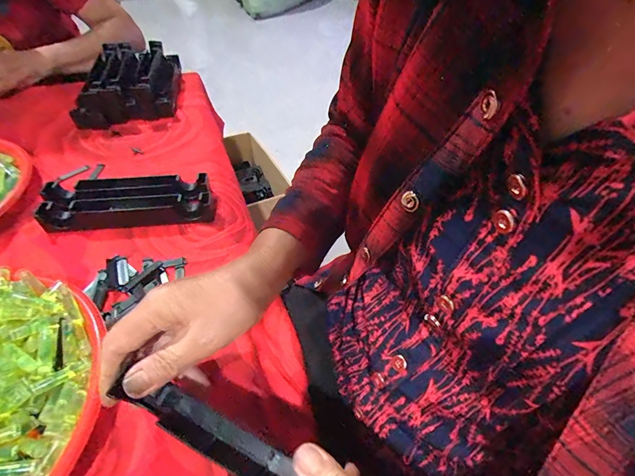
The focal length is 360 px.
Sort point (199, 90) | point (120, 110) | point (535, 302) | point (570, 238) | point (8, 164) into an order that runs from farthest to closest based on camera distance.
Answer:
point (199, 90) > point (120, 110) > point (8, 164) > point (535, 302) > point (570, 238)

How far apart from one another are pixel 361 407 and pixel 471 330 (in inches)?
5.37

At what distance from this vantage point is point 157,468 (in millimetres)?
271

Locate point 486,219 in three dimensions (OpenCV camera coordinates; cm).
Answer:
(9.0, -1.0, 19.2)

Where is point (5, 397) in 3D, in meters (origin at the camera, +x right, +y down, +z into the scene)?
(-0.233, 0.119, 0.268)

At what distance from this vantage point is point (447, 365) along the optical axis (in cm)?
25.5

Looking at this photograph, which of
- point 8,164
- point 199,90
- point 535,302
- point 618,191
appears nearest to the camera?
point 618,191

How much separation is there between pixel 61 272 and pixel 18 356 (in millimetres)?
119

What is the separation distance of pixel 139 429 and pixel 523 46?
1.154ft

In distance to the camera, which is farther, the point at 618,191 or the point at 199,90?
the point at 199,90

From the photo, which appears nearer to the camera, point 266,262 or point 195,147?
point 266,262

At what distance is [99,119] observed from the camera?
1.897ft

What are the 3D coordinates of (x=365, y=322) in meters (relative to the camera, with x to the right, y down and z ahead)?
(0.041, 0.074, 0.311)

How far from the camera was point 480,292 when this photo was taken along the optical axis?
20.4 cm

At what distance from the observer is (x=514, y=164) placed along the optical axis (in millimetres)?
166

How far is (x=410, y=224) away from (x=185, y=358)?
0.573 feet

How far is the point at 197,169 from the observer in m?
0.519

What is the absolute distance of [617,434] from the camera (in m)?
0.144

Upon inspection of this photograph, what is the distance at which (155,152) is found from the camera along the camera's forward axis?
0.538 metres

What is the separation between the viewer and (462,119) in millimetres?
181

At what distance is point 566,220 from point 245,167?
46.11 inches

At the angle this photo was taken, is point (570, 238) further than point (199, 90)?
No

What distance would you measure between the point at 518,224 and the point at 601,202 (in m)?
0.036
